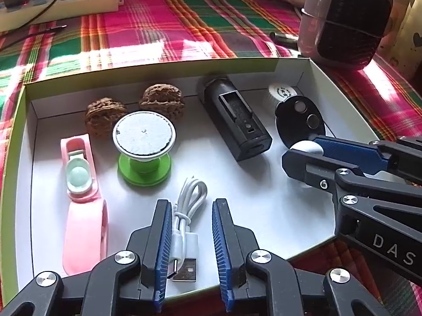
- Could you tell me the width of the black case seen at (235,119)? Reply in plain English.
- Looks like 28 mm.
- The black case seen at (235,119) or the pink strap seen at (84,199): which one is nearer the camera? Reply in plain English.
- Going with the pink strap.
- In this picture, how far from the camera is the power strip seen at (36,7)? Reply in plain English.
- I'd say 268 mm.
